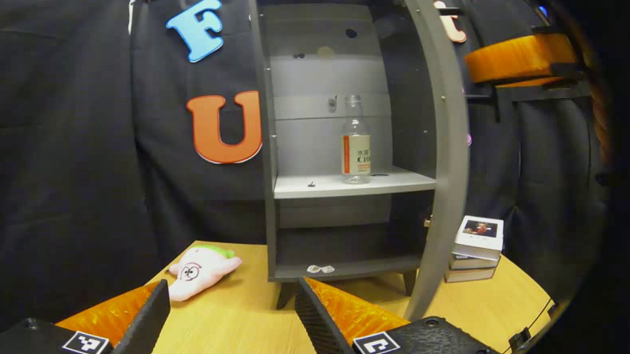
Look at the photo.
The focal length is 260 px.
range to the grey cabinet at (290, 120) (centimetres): 67.5
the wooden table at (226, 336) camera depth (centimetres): 42.3
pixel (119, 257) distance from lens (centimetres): 72.5
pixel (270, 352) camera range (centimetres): 39.2
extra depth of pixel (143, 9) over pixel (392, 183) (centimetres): 23.8
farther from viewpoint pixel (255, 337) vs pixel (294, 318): pixel (294, 318)
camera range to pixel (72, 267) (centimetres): 53.3
